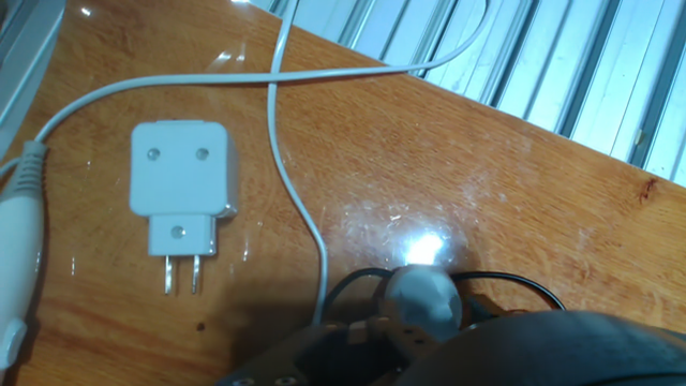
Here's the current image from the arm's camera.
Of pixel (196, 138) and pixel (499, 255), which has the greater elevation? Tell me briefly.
Pixel (196, 138) is higher.

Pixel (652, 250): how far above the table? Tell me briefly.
It's 0 mm up.

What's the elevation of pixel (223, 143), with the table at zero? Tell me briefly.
It's 45 mm up.

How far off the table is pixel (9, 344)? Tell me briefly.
It's 27 mm up.

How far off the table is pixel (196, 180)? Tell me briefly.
It's 45 mm up.

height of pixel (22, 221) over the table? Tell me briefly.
It's 20 mm up.

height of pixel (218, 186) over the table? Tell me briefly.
It's 45 mm up.

